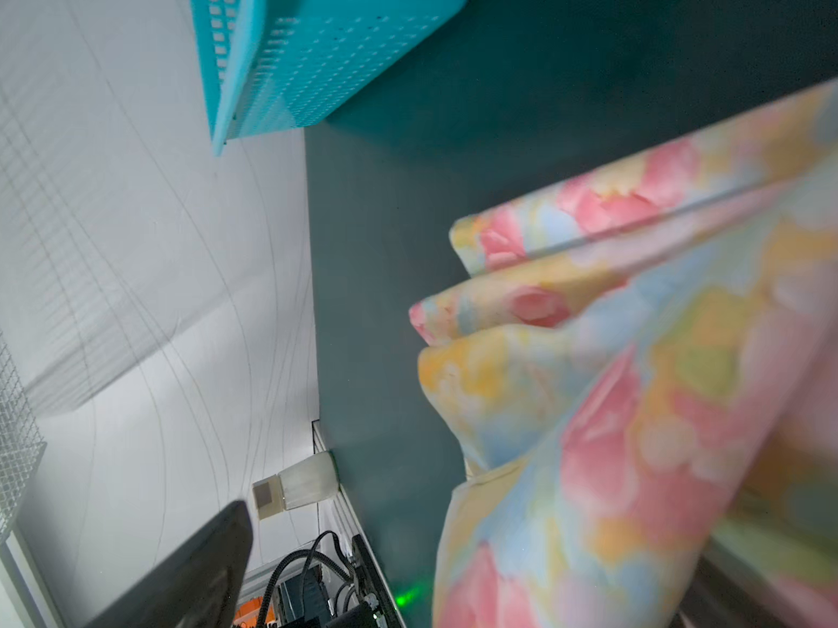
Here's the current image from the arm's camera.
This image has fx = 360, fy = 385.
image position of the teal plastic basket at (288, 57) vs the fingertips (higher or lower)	Higher
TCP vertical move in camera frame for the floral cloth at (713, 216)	Up
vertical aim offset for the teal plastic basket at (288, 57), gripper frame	Up 4.5 inches
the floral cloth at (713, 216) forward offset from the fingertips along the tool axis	1.4 inches
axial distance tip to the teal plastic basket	6.0 inches
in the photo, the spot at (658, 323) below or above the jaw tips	Above
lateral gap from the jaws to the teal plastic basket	Left 2.6 inches
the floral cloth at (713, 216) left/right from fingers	Right 3.0 inches
